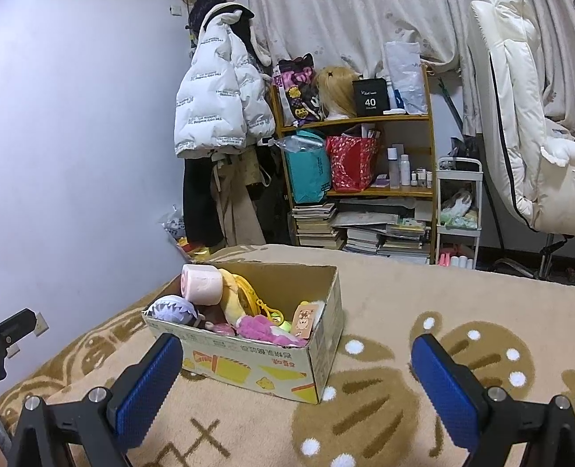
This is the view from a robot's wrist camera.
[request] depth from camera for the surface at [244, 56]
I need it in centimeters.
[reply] 108.9 centimeters
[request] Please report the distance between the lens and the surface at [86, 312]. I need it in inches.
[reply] 40.8 inches
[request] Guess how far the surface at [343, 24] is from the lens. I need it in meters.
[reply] 1.065 meters
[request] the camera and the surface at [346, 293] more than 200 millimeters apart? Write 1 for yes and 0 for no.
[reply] 1
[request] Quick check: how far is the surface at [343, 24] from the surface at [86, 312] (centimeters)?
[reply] 190.4 centimeters
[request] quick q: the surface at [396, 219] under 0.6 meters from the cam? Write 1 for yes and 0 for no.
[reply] 0
